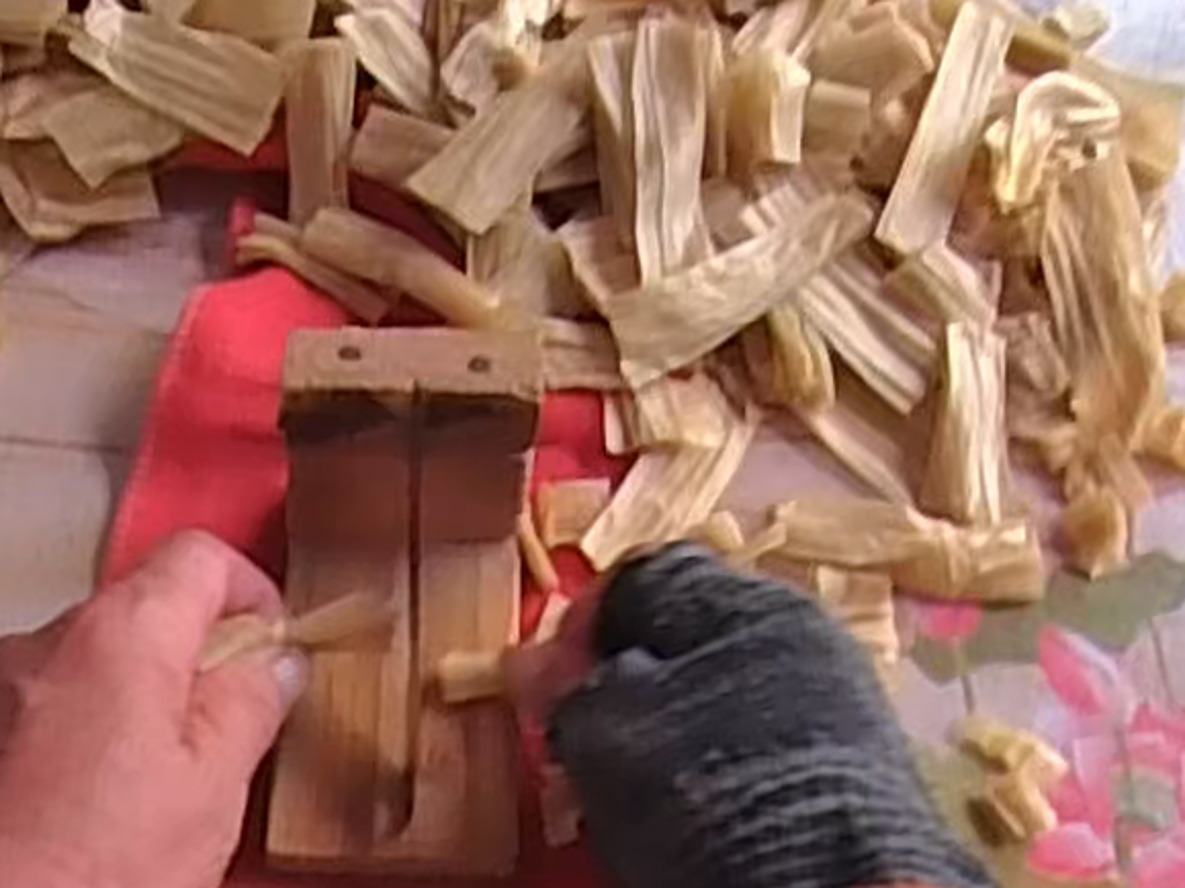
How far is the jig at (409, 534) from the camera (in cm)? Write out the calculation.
Edges: (412, 327), (388, 873)
True size ≈ 12.8 cm
Apparent size = sqrt((412 - 388)^2 + (873 - 327)^2) = 547 px
Focal length ≈ 1510 px
Distance from the camera = focal length * true size / apparent size = 1510 * 12.8 / 547 = 35.3 cm
